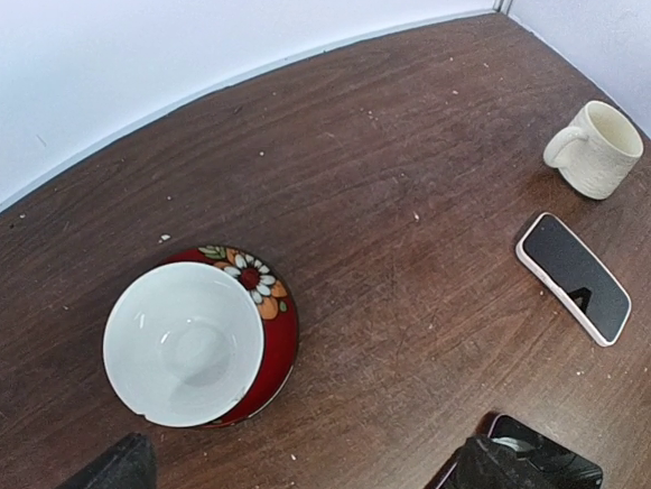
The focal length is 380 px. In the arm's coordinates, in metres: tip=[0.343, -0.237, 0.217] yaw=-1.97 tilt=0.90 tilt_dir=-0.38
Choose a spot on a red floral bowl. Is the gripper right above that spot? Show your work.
Red floral bowl: pixel (279, 350)
Going straight down, the gripper lands at: (311, 450)
Error right in the image ≈ -0.025 m
Error up in the image ≈ 0.077 m
Image right, in the arm's axes = (cos(yaw), sin(yaw)) = (cos(-1.97), sin(-1.97)) = (-0.389, -0.921)
Image up, in the arm's axes = (-sin(yaw), cos(yaw)) = (0.921, -0.389)
Move = error right × image right + error up × image up = -0.025 × (-0.389, -0.921) + 0.077 × (0.921, -0.389) = (0.081, -0.007) m
Target = tip + move = (0.343, -0.237) + (0.081, -0.007) = (0.424, -0.244) m
Distance to move = √(0.081² + (-0.007)²) = 0.081 m
Lined up (within 0.02 m)? 0.081 ≥ 0.02, so no
